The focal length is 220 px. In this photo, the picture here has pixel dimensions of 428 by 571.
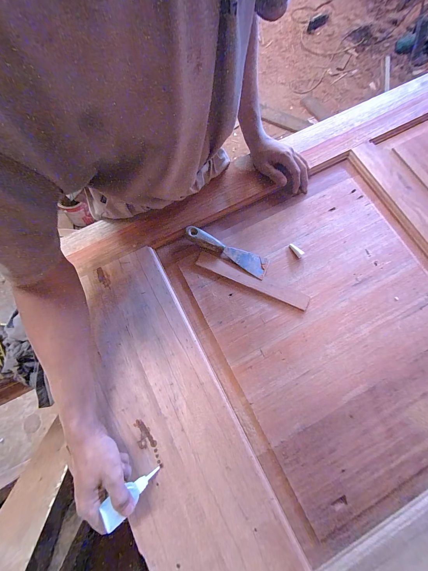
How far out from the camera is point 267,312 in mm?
428

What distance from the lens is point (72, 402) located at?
0.317 m

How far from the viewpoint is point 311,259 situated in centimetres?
45.8

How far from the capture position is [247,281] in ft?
1.445

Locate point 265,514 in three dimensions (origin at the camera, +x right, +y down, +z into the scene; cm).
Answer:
(8.1, 35.8, 34.5)

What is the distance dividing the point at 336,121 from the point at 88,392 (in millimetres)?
769

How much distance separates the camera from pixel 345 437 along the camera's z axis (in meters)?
0.379

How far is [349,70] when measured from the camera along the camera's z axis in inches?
73.77

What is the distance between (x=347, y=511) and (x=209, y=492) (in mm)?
225

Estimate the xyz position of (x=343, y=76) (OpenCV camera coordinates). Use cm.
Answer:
(110.9, -179.2, 188.6)

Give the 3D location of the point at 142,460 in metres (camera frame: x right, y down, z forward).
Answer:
(-0.117, 0.287, 0.362)

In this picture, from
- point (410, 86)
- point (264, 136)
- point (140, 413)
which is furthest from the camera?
point (410, 86)

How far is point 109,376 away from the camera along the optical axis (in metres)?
0.393

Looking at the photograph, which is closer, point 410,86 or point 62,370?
point 62,370

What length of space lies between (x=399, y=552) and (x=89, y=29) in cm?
74.6

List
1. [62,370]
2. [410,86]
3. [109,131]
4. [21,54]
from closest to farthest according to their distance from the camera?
[21,54] < [109,131] < [62,370] < [410,86]

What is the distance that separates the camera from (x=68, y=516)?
1.559 ft

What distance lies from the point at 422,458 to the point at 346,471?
132 mm

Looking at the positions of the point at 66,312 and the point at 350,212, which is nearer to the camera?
the point at 66,312

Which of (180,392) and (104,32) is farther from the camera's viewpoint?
(180,392)

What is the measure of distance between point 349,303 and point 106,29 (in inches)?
19.76

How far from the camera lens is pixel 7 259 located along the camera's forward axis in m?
0.255

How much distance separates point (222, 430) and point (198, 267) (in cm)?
29.5
